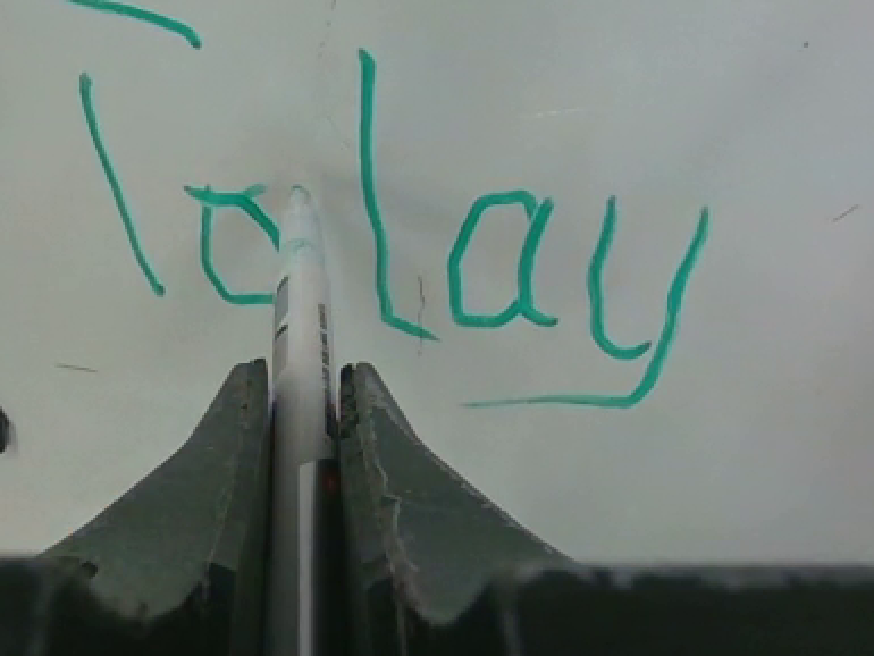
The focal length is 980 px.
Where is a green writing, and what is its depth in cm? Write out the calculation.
Position in the image: (518, 198)
Opposite edges: (447, 261), (533, 258)
Apparent size = √((533 - 447)² + (261 - 258)²) = 86 px
Physical size ≈ 1.8 cm
Depth = focal length × physical size / apparent size = 980 × 1.8 / 86 = 20.5 cm
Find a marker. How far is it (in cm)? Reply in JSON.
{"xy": [305, 652], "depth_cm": 9.2}
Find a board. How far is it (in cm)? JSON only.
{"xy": [741, 35], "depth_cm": 17.2}
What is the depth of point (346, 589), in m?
0.099
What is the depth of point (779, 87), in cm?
17.6
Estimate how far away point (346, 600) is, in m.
0.098
